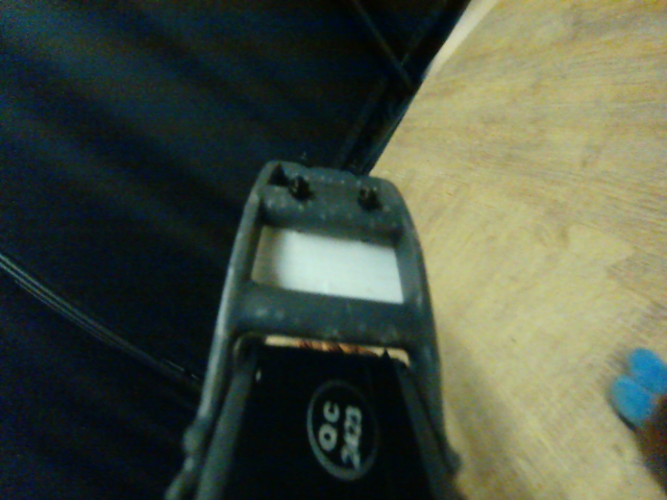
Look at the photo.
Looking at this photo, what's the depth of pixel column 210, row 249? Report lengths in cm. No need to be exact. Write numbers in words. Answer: fifty-four centimetres
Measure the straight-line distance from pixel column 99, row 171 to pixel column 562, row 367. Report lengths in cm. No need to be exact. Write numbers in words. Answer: fifty-six centimetres
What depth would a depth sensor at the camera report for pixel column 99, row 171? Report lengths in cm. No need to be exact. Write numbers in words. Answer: forty-eight centimetres
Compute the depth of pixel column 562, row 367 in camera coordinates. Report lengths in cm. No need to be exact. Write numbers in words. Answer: seventeen centimetres
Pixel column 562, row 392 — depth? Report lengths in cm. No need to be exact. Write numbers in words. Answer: sixteen centimetres
